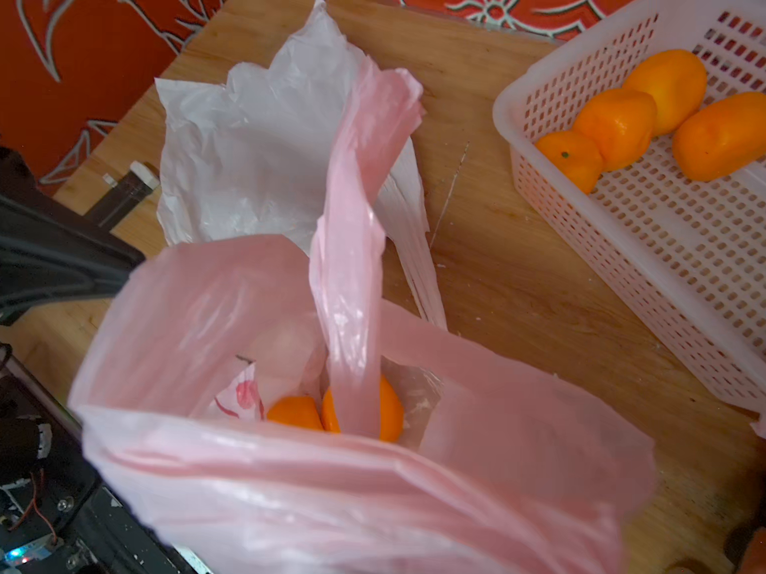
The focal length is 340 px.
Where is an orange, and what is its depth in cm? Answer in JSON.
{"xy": [617, 117], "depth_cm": 32.5}
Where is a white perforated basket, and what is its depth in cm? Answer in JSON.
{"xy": [727, 258], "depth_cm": 33.0}
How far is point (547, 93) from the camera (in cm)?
33.4
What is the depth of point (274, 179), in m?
0.447
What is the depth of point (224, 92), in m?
0.503
